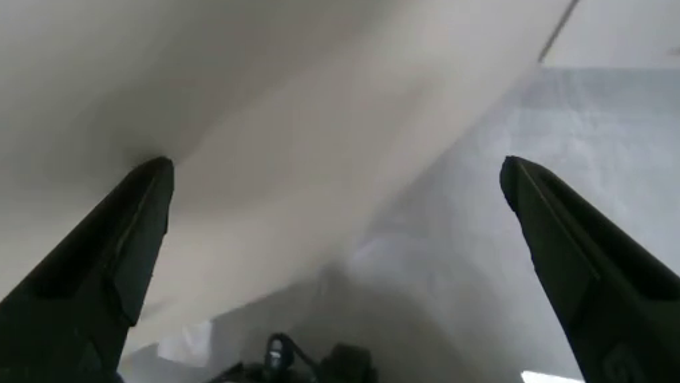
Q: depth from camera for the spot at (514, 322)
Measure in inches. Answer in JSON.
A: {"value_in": 26}
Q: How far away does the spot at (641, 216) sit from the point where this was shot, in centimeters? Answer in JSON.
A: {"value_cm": 62}
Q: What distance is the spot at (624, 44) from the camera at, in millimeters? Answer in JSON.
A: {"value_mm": 466}
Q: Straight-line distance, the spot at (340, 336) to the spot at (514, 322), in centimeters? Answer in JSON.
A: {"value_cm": 27}
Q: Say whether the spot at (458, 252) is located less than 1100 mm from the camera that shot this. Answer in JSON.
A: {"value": true}
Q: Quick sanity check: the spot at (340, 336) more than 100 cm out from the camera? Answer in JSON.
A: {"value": false}
